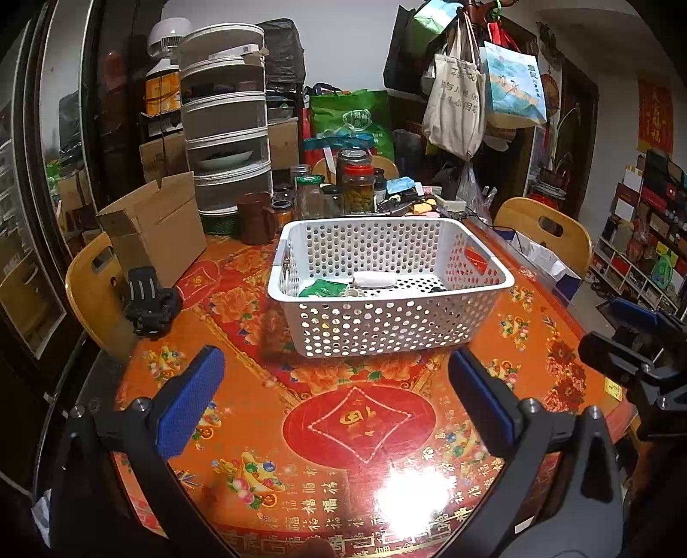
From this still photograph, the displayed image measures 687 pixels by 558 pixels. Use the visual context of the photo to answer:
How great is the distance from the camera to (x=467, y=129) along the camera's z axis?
0.780 m

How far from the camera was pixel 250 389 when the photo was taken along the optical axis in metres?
0.310

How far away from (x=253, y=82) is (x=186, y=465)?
81.3 cm

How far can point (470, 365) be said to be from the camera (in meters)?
0.091

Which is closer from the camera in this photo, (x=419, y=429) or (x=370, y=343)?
(x=419, y=429)

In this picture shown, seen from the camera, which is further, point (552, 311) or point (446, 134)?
point (446, 134)

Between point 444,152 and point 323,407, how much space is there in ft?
3.885

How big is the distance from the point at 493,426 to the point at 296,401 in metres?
0.279

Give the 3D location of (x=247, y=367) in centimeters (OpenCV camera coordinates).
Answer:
(-12.5, 13.5, 34.0)

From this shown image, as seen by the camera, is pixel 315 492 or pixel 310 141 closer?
pixel 315 492

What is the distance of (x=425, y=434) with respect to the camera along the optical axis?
254 millimetres

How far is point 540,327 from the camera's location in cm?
37.4

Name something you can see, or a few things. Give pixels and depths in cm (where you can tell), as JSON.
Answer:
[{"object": "red-and-orange cloth", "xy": [357, 425], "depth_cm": 27.1}, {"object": "white roll", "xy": [375, 278], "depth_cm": 46.6}, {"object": "cardboard box", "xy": [157, 231], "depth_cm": 42.3}, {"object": "white basket", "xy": [389, 295]}, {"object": "green packet", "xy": [320, 288], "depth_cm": 45.6}, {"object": "black clamp", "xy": [148, 302], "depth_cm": 36.4}]

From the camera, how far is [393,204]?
29.22 inches

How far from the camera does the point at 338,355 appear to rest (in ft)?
1.114

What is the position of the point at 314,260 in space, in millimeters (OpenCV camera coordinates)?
(-40, -19, 472)

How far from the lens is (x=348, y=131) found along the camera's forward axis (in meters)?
1.064

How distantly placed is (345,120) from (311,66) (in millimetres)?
478
